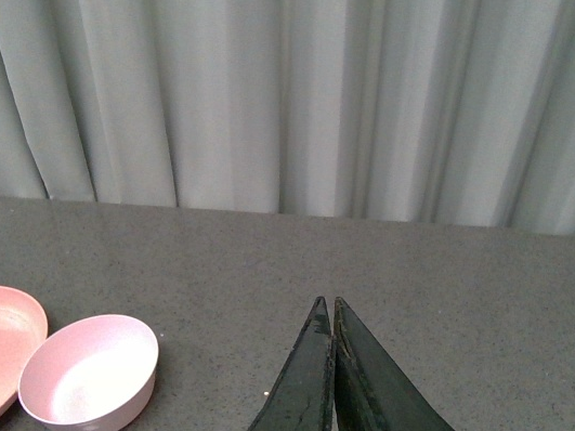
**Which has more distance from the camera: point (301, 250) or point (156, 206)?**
It's point (156, 206).

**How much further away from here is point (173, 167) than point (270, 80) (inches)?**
3.9 in, approximately.

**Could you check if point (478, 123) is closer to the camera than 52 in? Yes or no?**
yes

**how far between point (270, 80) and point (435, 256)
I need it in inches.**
That's roughly 13.7 in.

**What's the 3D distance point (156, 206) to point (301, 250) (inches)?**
I get 10.7 in.

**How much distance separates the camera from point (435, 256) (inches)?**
Looks like 24.5 in.

